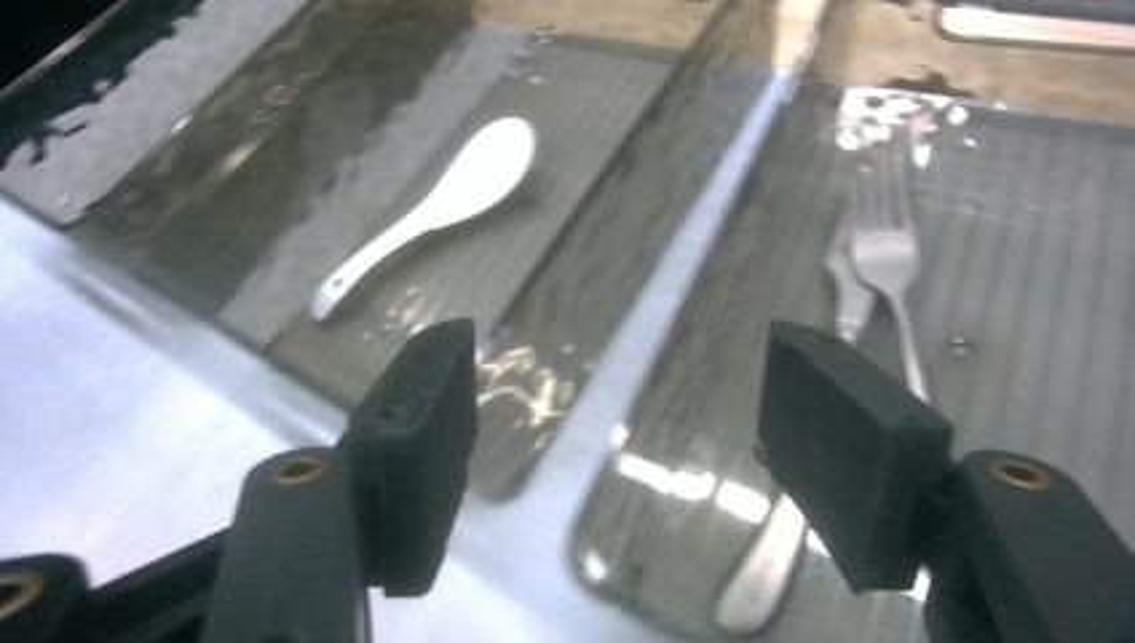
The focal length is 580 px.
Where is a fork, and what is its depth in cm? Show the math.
Position in the image: (882, 242)
Edges: (852, 260), (919, 258)
Apparent size = √((919 - 852)² + (260 - 258)²) = 67 px
Actual size ≈ 2.5 cm
Distance = focal length · actual size / apparent size = 580 · 2.5 / 67 = 21.6 cm
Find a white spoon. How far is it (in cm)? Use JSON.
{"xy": [485, 170], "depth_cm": 27.9}
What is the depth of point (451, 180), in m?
0.285
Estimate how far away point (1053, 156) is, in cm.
23.9
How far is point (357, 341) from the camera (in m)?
0.267
